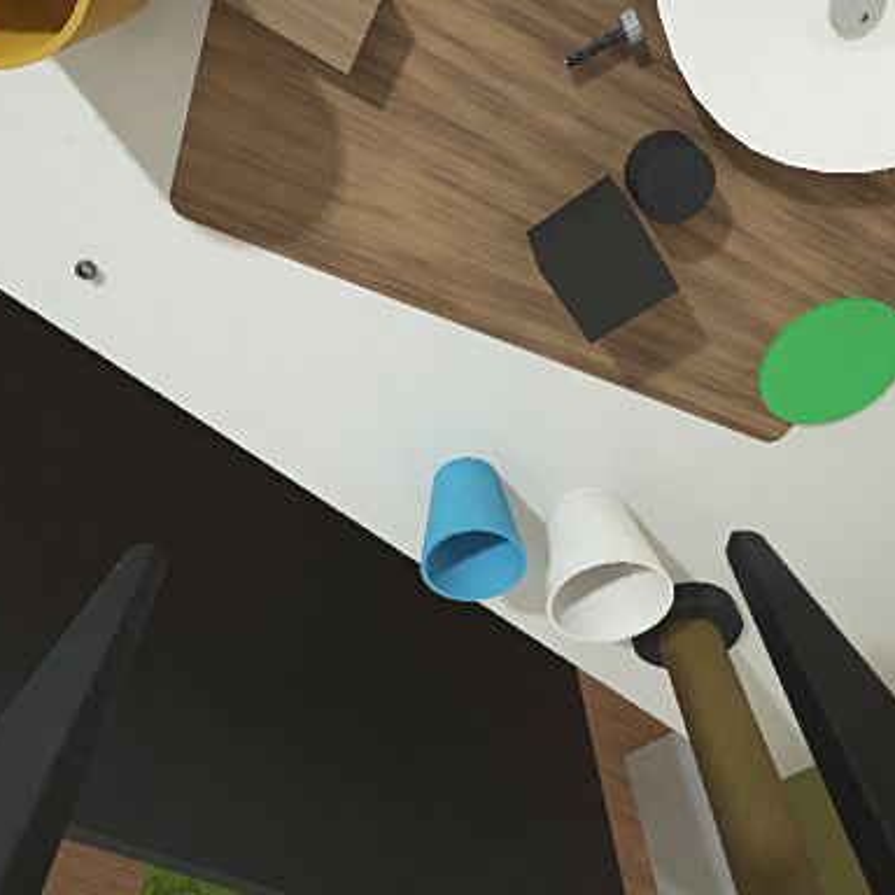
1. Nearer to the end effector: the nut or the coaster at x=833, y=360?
It's the nut.
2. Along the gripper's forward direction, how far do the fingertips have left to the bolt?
About 27.7 centimetres.
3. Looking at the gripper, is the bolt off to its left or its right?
Right!
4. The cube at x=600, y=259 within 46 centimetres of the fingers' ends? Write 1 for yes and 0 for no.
1
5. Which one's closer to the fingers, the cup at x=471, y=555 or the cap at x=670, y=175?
My pick is the cap.
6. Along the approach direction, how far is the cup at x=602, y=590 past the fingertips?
The cup at x=602, y=590: 24.8 centimetres.
